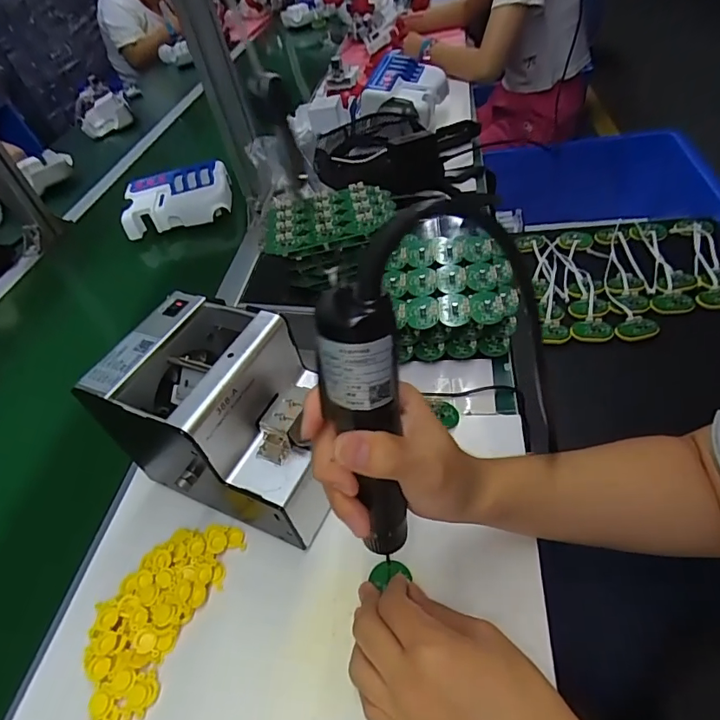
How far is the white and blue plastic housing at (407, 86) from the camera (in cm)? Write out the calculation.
Endpoints: (372, 73), (441, 103)
Real span: about 15.4 cm
Apparent span = sqrt((441 - 372)^2 + (103 - 73)^2) = 75 px
Focal length: about 480 px
Distance from the camera = focal length * real span / apparent span = 480 * 15.4 / 75 = 98.6 cm
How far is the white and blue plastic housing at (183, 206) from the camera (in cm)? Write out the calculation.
Endpoints: (121, 214), (231, 188)
Real span: about 20.0 cm
Apparent span = sqrt((231 - 121)^2 + (214 - 188)^2) = 113 px
Distance from the camera = focal length * real span / apparent span = 480 * 20.0 / 113 = 85.0 cm
